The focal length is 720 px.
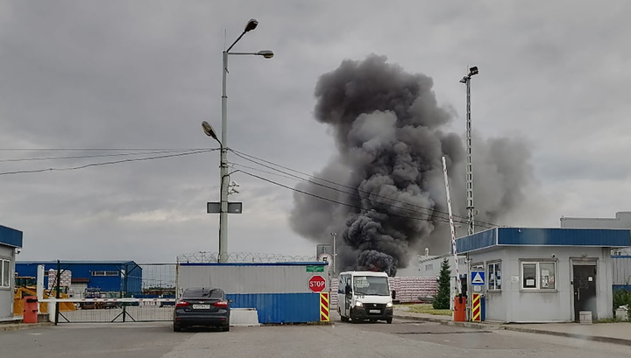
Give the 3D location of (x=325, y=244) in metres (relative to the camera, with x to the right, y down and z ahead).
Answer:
(1.03, 6.75, 73.75)

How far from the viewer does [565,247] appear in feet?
89.7

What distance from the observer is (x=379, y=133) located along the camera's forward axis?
245 ft

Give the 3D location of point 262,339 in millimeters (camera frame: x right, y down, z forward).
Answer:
(-1380, 4174, 18703)

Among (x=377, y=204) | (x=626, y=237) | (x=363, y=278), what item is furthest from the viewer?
(x=377, y=204)

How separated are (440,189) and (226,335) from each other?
56.9 m

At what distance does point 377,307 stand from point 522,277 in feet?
21.7

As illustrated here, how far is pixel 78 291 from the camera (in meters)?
60.4

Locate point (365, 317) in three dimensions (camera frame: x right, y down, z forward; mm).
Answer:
(2122, 5935, 30797)

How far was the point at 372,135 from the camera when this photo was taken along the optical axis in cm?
7519

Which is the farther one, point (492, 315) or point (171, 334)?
point (492, 315)

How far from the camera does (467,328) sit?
1017 inches

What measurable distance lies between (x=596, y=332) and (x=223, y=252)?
493 inches

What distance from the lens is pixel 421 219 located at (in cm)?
7469

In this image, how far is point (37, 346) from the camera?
16.5 meters

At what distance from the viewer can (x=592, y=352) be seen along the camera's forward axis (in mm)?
15008

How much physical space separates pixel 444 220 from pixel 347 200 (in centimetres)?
1065

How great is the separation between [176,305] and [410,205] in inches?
2080

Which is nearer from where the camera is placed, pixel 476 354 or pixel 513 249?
pixel 476 354

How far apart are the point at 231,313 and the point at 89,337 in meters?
7.58

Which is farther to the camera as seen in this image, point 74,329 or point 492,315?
point 492,315

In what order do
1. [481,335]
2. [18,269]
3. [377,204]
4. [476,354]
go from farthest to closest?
1. [377,204]
2. [18,269]
3. [481,335]
4. [476,354]

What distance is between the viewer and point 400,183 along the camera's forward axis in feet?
243
